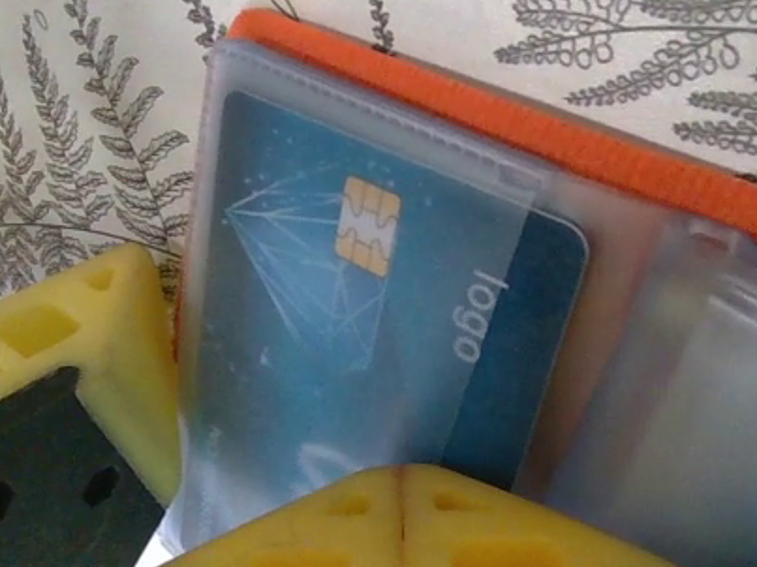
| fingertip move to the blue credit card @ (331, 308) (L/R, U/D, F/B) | 9 mm left, 20 mm up and 14 mm forward |
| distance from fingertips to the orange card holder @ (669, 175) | 52 mm |
